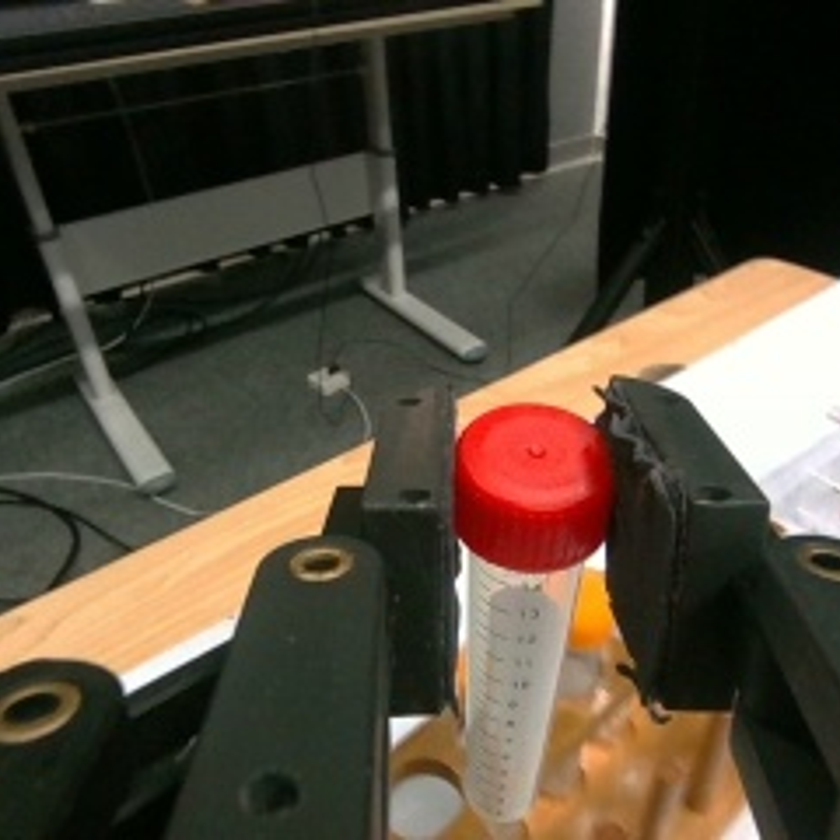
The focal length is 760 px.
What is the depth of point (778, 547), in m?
0.07
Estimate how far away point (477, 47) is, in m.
2.34
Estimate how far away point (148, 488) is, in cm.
140.6
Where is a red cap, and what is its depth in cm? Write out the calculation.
Location: (533, 470)
Edges: (533, 407), (533, 572)
Span in pixels = 572 − 407 = 165 px
Actual span ≈ 2.1 cm
Distance = focal length × actual span / span in pixels = 760 × 2.1 / 165 = 9.7 cm
